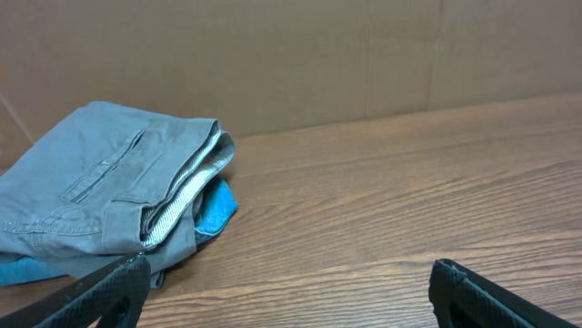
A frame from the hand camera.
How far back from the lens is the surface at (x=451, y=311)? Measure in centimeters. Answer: Roughly 8.4 cm.
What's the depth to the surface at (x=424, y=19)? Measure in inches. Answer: 21.9 in or so.
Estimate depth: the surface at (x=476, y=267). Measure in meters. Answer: 0.287 m, roughly.
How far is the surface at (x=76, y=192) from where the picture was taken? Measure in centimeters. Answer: Somewhere near 31.8 cm.
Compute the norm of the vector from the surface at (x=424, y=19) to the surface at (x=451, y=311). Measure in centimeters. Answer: Best guess: 60.3 cm.
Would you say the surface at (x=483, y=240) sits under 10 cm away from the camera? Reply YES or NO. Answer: NO
